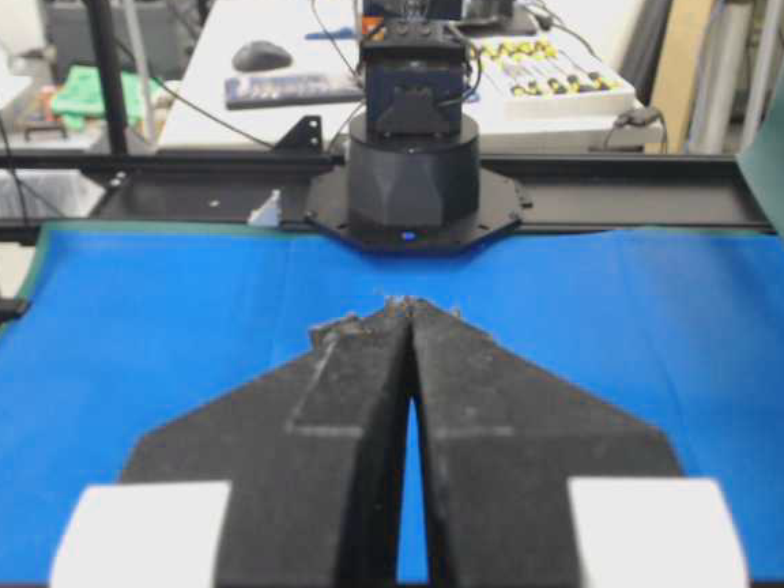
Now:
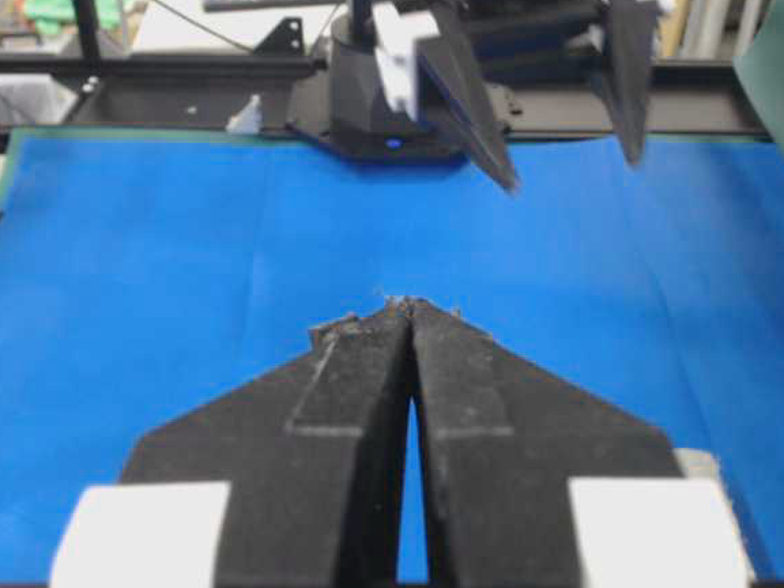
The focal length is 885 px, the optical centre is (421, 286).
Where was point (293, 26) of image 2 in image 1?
[312, 124]
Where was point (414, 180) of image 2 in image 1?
[428, 271]
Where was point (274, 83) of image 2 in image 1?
[294, 179]
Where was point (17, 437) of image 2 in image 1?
[39, 522]
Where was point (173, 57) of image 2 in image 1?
[197, 153]
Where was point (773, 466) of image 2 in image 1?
out of view
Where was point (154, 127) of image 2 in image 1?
[178, 220]
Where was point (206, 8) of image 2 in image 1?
[228, 106]
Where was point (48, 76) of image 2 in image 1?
[77, 171]
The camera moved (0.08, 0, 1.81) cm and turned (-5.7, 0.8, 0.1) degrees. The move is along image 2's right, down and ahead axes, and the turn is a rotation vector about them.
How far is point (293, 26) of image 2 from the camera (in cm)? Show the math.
In image 1: (312, 124)
Lens distortion: small
With the camera's turn undone = (312, 124) rotated by (5.7, -0.8, -0.1) degrees = (296, 31)
Parallax in y = 31 - 26 = 5 px, too small to triangulate
Estimated depth ≈ 91.7 cm
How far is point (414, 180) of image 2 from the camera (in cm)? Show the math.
In image 1: (428, 271)
Lens distortion: small
With the camera's turn undone = (428, 271) rotated by (5.7, -0.8, -0.1) degrees = (416, 182)
Parallax in x = 416 - 414 = 2 px, too small to triangulate
Estimated depth ≈ 74.3 cm
